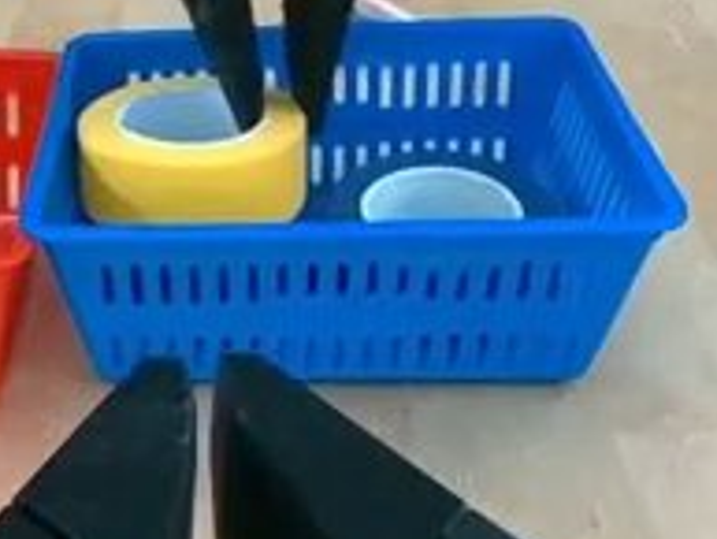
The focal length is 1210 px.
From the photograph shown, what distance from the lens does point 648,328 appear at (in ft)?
1.163

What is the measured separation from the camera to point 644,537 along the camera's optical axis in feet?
0.960

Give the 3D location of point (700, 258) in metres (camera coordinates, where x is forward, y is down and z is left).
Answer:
(0.384, -0.004, -0.096)

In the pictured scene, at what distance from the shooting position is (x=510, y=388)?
0.331m

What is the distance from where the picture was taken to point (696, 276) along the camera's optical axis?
375 mm

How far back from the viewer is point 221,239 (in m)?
0.283

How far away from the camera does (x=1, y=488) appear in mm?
287

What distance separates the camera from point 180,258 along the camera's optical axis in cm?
28.6

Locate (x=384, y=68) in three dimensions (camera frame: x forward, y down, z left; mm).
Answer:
(380, -62, -6)

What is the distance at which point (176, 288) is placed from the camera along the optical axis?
11.55 inches

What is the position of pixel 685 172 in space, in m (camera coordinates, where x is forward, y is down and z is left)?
(0.425, -0.032, -0.103)

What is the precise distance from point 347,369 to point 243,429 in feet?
0.753

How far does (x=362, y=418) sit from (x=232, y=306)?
1.82 inches

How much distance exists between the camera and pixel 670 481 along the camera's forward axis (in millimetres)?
308
